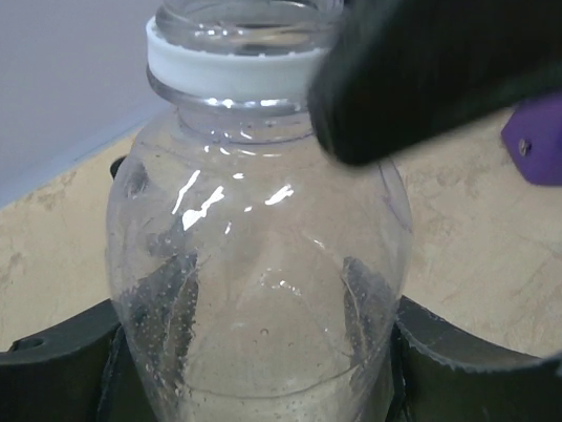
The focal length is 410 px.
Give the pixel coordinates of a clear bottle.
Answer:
(259, 290)

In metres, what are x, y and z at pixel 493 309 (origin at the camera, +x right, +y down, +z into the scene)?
(0.219, 0.101, 0.415)

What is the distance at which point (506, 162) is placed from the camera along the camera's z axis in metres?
0.547

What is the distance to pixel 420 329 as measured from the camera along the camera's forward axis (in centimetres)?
8.5

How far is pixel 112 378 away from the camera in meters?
0.078

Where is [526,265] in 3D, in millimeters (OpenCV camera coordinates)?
(273, 60, 444)

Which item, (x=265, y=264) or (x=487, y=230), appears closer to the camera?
(x=265, y=264)

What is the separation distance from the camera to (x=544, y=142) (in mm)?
483

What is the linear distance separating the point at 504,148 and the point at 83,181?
60.9 centimetres

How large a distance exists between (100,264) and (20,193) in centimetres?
20.5

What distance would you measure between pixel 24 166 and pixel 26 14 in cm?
21.3

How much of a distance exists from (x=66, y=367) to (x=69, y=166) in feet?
2.112

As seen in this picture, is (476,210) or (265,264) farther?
(476,210)

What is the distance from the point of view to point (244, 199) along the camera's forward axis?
0.070m

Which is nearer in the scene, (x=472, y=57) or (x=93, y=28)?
(x=472, y=57)

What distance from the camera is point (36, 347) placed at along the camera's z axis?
0.071m

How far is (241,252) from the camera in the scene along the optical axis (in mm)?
69

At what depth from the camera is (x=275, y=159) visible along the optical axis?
70 millimetres
